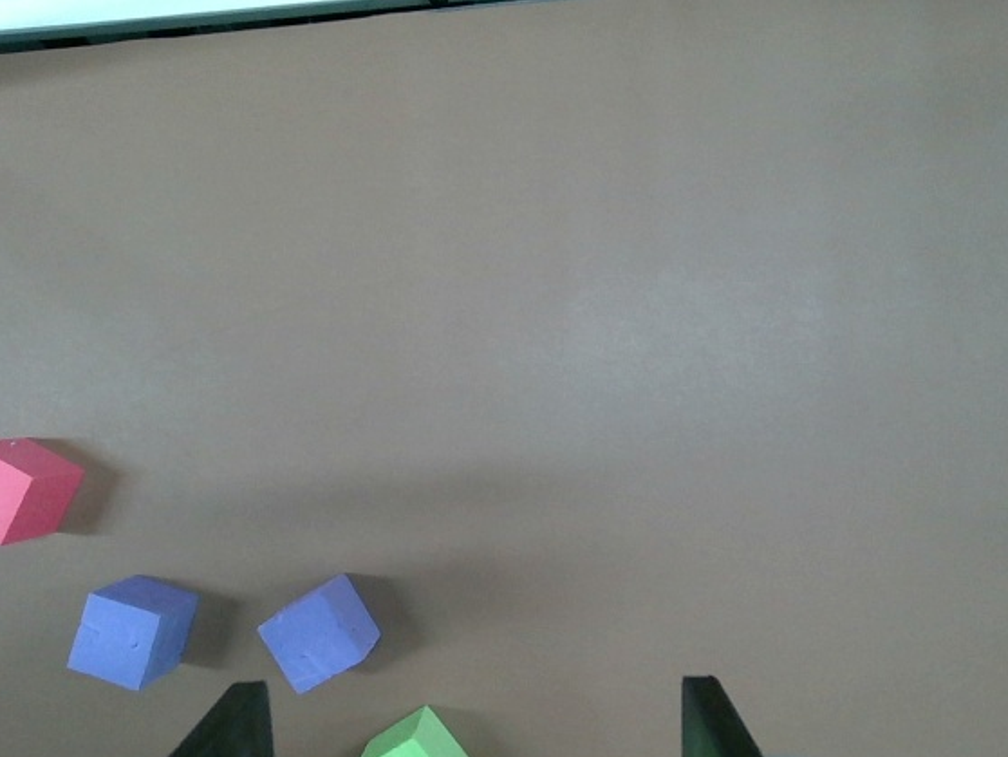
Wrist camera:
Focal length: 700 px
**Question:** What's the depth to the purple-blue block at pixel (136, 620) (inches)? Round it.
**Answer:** 21 inches

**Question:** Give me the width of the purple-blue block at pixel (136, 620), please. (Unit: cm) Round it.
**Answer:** 8 centimeters

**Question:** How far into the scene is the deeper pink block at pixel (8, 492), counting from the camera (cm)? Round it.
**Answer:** 52 centimeters

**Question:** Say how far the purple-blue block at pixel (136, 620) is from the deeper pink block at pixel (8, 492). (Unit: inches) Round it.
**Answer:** 5 inches

